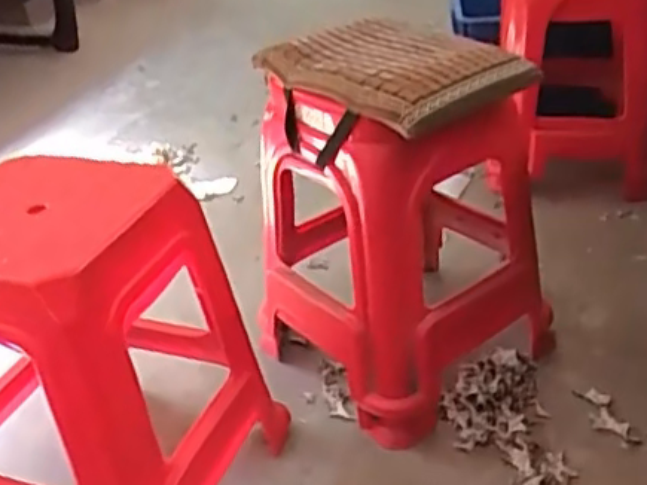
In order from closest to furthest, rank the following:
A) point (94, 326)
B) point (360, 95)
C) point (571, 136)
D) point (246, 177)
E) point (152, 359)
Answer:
point (94, 326), point (360, 95), point (152, 359), point (571, 136), point (246, 177)

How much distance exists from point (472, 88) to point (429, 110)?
0.246ft

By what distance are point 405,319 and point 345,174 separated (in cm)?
24.0

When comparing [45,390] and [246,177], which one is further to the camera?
[246,177]

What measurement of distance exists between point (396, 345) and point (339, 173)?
0.278 metres

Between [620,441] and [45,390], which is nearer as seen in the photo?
[45,390]

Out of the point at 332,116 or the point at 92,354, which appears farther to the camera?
the point at 332,116

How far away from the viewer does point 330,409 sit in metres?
1.373

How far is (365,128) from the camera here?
1.115 m

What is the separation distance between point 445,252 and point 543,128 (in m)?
0.420

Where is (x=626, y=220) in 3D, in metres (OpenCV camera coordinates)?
(0.644, -0.046, 1.744)

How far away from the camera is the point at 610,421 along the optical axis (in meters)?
1.273

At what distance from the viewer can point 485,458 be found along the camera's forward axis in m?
1.240

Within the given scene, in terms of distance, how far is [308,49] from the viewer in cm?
123.2

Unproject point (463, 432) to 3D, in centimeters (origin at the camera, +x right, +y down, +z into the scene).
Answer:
(21.6, 29.4, 127.6)

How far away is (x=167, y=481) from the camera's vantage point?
1.016m

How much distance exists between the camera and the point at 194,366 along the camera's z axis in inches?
56.22

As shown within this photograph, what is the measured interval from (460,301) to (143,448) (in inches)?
20.10

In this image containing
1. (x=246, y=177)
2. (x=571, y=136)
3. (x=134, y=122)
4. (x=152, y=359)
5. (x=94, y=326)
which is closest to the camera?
(x=94, y=326)

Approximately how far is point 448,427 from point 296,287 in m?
0.327

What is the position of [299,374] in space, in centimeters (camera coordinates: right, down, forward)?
(-4.1, 22.9, 144.1)

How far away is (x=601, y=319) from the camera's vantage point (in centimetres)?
149.7

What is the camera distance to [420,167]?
116.4cm
